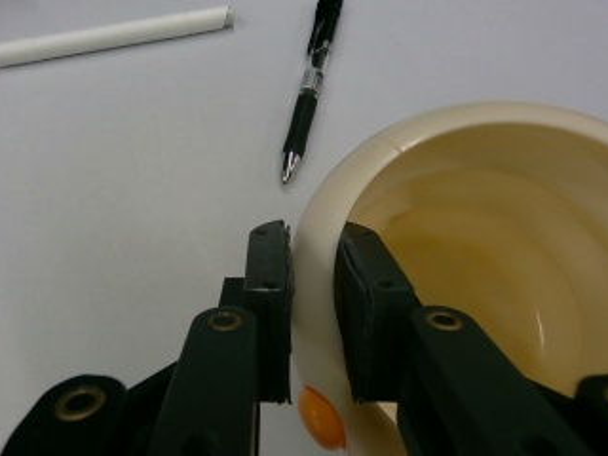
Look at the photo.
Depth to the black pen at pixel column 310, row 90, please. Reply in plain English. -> The black pen at pixel column 310, row 90 sits 23.1 centimeters from the camera.
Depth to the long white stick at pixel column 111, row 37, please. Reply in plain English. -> The long white stick at pixel column 111, row 37 sits 23.7 centimeters from the camera.
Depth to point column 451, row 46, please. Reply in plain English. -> Point column 451, row 46 sits 26.5 centimeters from the camera.
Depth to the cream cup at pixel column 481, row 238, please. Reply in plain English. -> The cream cup at pixel column 481, row 238 sits 16.1 centimeters from the camera.
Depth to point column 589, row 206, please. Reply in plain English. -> Point column 589, row 206 sits 12.6 centimeters from the camera.
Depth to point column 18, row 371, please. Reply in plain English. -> Point column 18, row 371 sits 17.0 centimeters from the camera.
